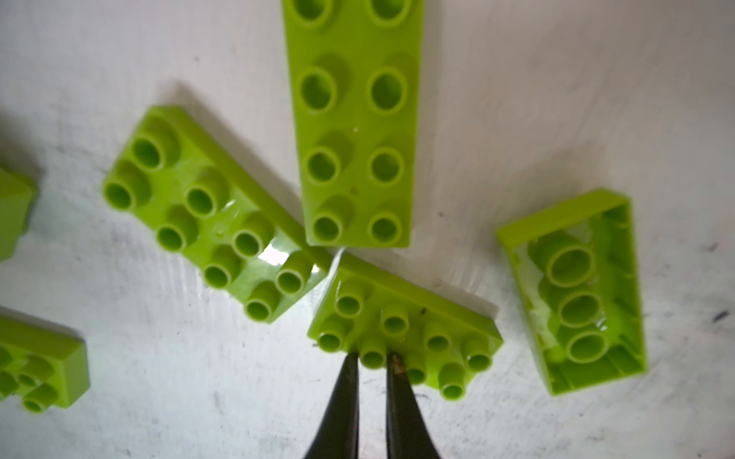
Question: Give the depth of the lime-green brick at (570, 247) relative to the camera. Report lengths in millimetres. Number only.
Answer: 75

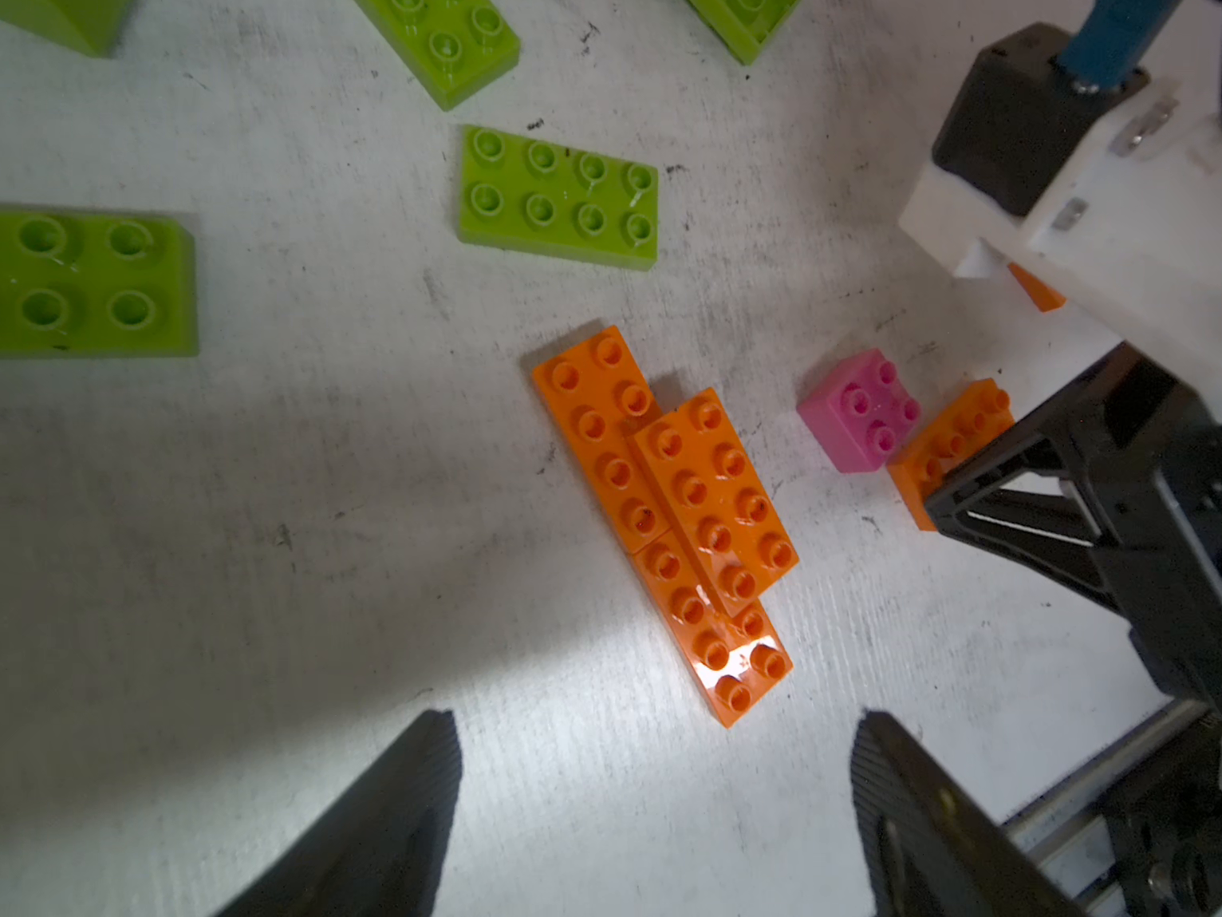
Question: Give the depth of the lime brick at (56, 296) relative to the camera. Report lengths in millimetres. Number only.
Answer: 121

